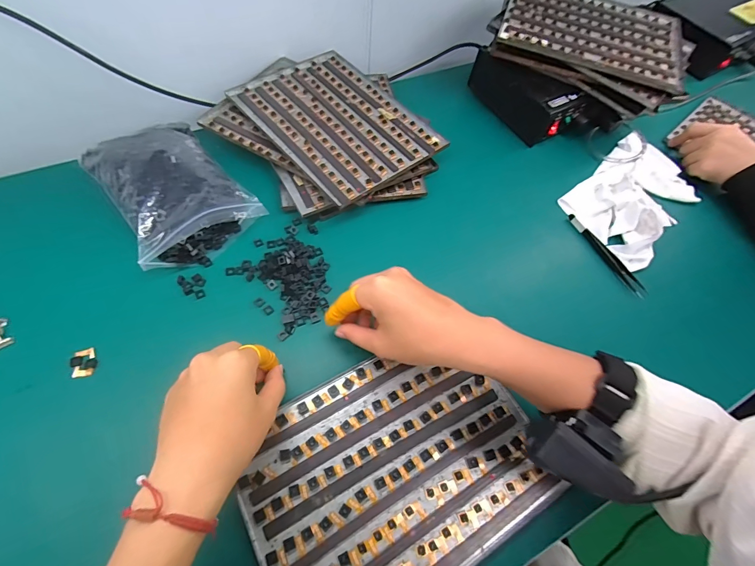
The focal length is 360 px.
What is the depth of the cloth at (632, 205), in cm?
48.1
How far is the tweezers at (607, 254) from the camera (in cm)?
43.9
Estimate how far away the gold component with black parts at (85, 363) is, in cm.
33.0
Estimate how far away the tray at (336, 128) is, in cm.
47.3
